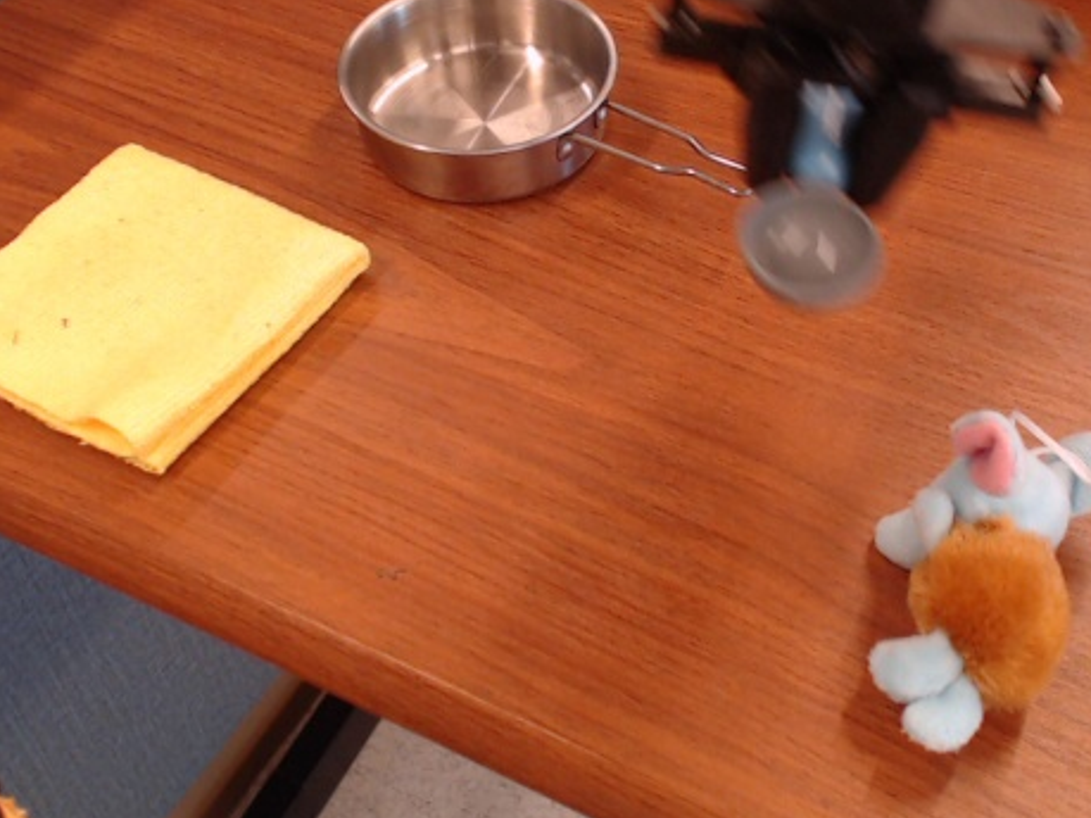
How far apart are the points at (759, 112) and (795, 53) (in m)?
0.019
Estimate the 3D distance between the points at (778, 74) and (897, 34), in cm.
3.0
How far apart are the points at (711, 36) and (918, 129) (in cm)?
5.6
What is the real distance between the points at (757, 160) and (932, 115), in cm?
4.9
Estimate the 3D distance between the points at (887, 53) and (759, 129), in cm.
3.7
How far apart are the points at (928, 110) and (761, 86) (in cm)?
4.1
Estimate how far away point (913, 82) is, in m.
0.351
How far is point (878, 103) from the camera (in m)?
0.380
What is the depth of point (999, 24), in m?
0.341
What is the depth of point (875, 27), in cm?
33.5
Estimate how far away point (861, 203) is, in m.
0.384
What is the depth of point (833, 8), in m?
0.332
